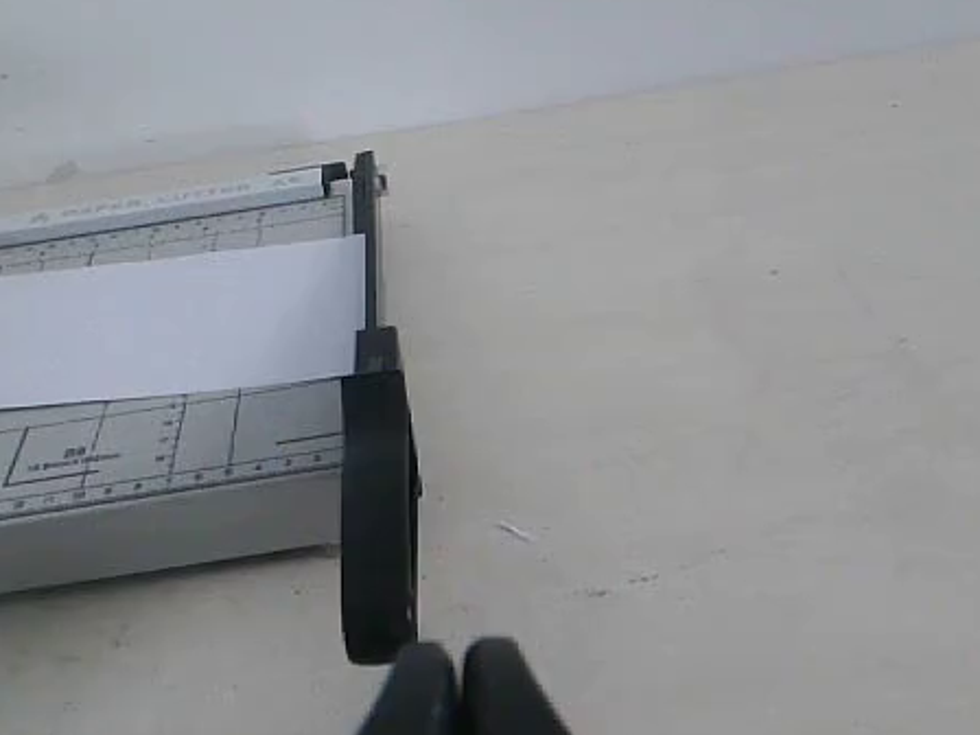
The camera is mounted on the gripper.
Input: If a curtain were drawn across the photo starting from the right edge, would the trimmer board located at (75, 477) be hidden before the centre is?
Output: no
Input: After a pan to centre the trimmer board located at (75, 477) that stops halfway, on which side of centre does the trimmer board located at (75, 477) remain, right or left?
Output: left
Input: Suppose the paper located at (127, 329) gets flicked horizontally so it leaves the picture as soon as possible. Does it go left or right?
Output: left
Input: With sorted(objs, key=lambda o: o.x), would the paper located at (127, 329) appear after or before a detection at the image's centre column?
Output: before
